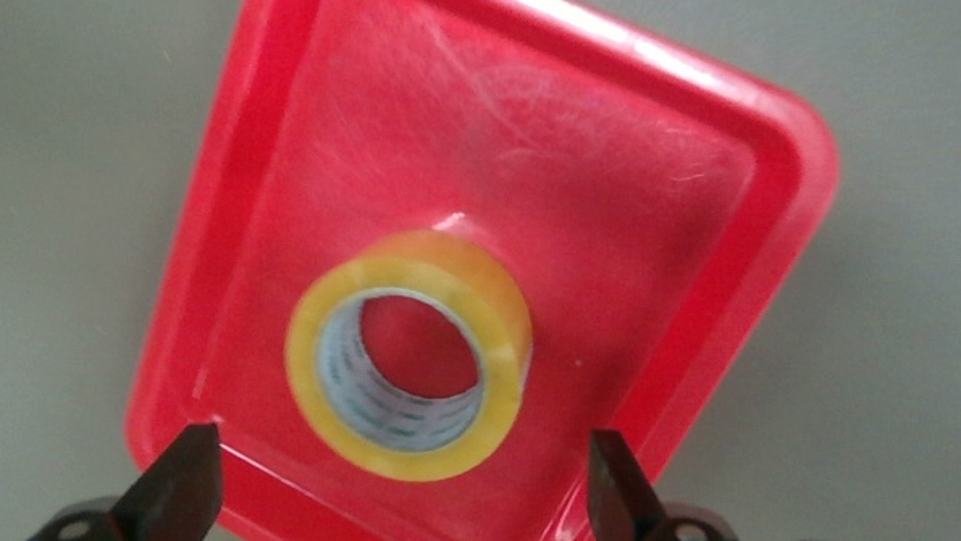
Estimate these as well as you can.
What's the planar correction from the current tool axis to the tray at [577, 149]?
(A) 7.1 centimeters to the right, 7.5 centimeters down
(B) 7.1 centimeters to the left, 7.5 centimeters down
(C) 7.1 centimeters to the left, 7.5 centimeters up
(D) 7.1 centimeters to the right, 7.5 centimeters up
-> (D)
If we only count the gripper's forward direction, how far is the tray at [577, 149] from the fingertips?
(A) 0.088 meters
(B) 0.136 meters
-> (B)
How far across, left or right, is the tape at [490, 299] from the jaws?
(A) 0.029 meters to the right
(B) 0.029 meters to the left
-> (A)
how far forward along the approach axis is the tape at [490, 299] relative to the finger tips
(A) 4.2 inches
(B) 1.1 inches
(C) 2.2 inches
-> (A)
